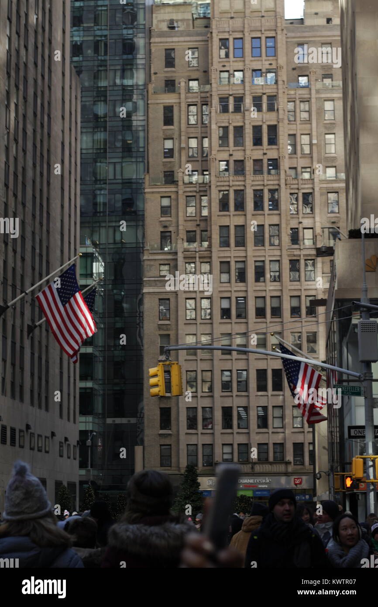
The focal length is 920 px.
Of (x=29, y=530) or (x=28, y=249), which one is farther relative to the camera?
(x=28, y=249)

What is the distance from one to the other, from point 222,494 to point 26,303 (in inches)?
2253

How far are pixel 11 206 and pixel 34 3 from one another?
18.0 metres

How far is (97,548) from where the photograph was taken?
8641mm

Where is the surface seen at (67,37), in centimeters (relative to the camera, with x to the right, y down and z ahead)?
(-1018, -2225, 7738)

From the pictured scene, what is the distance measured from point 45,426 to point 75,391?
39.9 feet

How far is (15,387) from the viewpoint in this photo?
55281 millimetres

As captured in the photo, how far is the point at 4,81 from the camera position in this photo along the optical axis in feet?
176

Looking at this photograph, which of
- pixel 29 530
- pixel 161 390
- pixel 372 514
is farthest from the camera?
pixel 161 390

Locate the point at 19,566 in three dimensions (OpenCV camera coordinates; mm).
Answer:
(-1001, 1552, 5453)

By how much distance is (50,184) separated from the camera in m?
67.5

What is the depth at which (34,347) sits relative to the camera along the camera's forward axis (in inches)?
2411

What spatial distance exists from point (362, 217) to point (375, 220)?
0.58m

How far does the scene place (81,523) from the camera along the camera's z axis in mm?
8891

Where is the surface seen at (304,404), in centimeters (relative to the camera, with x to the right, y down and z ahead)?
(447, 391, 3575)

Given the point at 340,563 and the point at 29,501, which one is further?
the point at 340,563

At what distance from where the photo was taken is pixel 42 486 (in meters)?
5.91

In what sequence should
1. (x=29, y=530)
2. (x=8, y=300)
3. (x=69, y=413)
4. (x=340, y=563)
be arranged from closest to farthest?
(x=29, y=530)
(x=340, y=563)
(x=8, y=300)
(x=69, y=413)

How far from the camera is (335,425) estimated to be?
46.5m

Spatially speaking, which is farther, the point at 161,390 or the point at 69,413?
the point at 69,413

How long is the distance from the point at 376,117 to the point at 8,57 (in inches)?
997

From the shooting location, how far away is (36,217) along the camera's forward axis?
6231 centimetres

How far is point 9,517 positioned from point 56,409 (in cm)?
6195
